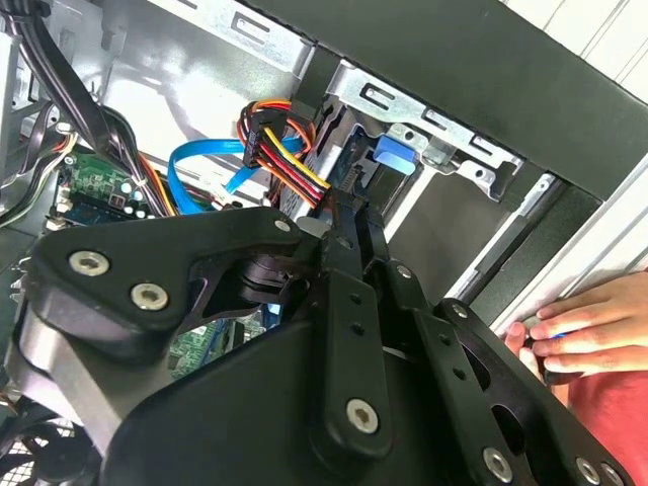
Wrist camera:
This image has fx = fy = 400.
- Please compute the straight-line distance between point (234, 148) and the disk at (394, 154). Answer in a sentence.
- My estimate is 8.3 cm.
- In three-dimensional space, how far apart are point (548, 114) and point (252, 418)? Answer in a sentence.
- The distance is about 14.2 cm.
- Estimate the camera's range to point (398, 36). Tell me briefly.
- Roughly 12.7 cm.
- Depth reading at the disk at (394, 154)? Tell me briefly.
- 15.7 cm or so.
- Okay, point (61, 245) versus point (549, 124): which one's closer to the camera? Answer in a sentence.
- Point (61, 245) is in front.
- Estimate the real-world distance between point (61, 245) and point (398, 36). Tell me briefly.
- Best guess: 11.1 cm.
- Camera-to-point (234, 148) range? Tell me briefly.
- Estimated at 19.8 cm.
